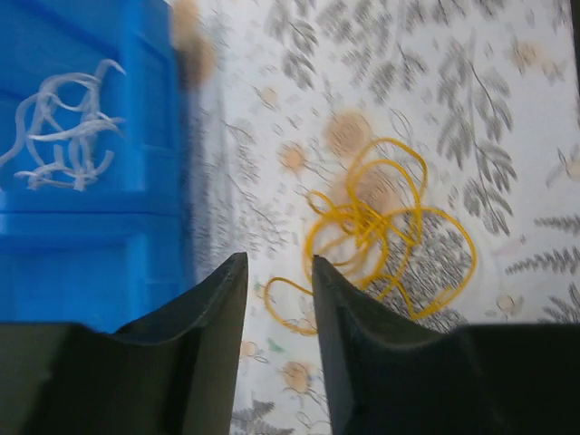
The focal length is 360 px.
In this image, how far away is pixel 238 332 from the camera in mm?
129

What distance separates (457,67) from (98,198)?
0.212 m

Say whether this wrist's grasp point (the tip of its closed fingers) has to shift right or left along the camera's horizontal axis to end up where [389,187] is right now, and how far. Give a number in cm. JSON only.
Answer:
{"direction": "right", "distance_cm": 6.3}

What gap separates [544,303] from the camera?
0.563ft

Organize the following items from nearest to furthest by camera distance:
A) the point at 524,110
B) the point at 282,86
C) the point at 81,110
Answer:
1. the point at 524,110
2. the point at 282,86
3. the point at 81,110

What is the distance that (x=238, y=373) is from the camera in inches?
9.42

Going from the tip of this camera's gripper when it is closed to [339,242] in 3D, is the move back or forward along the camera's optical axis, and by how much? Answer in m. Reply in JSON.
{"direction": "forward", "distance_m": 0.066}

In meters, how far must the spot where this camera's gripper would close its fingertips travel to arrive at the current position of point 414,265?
0.089

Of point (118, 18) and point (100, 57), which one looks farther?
point (100, 57)

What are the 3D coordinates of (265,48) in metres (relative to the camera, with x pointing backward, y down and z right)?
(-0.245, -0.119, -0.012)

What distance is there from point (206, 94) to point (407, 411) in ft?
0.843

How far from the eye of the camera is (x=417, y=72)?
0.203 metres

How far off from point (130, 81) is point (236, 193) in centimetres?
9.7

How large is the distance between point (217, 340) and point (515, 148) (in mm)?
177

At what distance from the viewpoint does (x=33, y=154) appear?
33.5cm

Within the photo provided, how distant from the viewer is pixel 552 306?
170mm

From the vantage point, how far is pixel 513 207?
0.179m

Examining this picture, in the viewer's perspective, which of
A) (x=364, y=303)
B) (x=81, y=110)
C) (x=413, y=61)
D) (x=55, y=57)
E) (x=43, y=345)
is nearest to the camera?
(x=43, y=345)

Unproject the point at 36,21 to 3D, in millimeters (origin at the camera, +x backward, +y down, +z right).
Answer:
(-240, -136, -168)

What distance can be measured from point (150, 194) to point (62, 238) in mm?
54

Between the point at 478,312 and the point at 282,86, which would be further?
the point at 282,86

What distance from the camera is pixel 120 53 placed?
0.926ft

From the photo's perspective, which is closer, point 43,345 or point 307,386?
point 43,345

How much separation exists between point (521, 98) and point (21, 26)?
1.051ft

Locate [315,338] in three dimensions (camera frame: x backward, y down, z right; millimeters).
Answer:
(-219, 72, 20)

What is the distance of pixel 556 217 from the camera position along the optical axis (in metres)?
0.172

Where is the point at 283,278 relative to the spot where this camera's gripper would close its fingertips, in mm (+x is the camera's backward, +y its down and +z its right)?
(-80, 19, 2)
